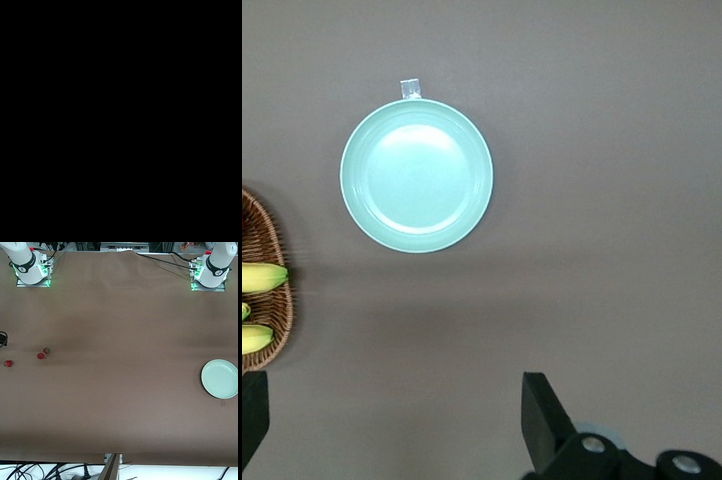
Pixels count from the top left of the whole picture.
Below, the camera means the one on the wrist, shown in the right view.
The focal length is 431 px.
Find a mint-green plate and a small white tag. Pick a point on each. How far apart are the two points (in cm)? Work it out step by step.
Mint-green plate: at (416, 174), depth ≈ 56.9 cm
Small white tag: at (410, 89), depth ≈ 56.3 cm
Difference in the image plane ≈ 11.2 cm
Depth difference = 56.9 - 56.3 = 0.6 cm
Total distance = √(difference in the image plane² + depth difference²) = √(11.2² + 0.6²) = 11.2 cm
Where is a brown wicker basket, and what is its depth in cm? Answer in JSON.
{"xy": [271, 242], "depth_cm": 57.2}
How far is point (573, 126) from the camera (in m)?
0.56
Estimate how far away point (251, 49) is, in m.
0.57
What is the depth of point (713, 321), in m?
0.58
